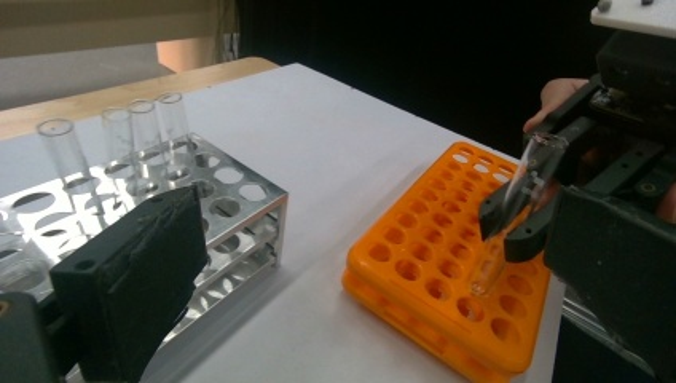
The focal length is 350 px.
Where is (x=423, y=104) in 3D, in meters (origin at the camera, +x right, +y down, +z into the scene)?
(0.292, -0.298, 1.180)

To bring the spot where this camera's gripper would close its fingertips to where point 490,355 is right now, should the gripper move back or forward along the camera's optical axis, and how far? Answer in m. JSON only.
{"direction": "forward", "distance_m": 0.084}

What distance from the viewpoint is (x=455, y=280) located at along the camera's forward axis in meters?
0.233

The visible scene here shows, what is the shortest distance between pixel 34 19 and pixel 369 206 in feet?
4.988

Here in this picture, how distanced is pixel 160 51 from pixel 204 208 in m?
2.285

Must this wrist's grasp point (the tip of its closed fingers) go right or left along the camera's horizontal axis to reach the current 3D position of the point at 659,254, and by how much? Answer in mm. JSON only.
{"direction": "right", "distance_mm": 48}

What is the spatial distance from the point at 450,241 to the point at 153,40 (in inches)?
68.96

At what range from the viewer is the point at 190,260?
83 millimetres

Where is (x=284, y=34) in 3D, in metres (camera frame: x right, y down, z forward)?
(-0.217, -0.642, 1.406)

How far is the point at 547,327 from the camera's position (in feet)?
0.873

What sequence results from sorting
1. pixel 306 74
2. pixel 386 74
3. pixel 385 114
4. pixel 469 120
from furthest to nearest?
pixel 386 74, pixel 469 120, pixel 306 74, pixel 385 114

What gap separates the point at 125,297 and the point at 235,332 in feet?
0.606

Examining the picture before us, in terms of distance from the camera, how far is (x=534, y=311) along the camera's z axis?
0.223m

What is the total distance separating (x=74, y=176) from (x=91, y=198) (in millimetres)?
16

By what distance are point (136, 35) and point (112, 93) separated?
1284 millimetres

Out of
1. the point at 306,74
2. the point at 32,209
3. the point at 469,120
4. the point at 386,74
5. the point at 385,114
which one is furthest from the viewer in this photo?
the point at 386,74

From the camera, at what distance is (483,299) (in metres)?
0.224

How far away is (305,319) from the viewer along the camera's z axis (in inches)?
9.61

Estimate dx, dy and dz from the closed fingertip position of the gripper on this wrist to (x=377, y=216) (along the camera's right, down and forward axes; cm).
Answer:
(2.9, 1.7, 23.1)

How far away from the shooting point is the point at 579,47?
87.0 cm

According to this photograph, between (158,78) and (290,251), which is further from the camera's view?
(158,78)

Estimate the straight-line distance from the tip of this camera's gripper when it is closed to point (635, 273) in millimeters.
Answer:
68

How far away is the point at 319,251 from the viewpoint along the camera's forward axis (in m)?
0.297

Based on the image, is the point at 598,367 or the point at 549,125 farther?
the point at 598,367

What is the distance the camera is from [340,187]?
371 millimetres

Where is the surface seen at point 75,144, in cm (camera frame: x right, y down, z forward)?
(-13.9, -2.5, 18.3)

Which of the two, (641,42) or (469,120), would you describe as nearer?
(641,42)
